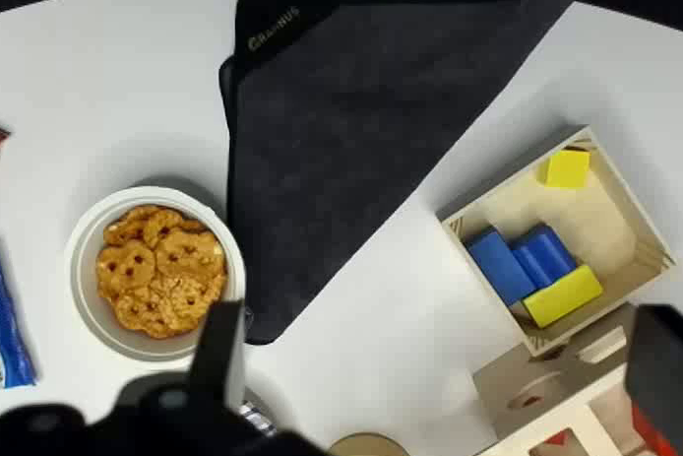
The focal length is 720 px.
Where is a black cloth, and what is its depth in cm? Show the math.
Location: (359, 78)
Edges: (236, 15), (422, 178)
Apparent span = √((422 − 236)² + (178 − 15)²) = 247 px
True span ≈ 20.8 cm
Depth = focal length × true span / apparent span = 720 × 20.8 / 247 = 60.6 cm
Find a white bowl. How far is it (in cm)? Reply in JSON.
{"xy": [128, 342], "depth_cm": 62.3}
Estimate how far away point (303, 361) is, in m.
0.653
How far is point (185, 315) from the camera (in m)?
0.625
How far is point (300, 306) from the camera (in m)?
0.636
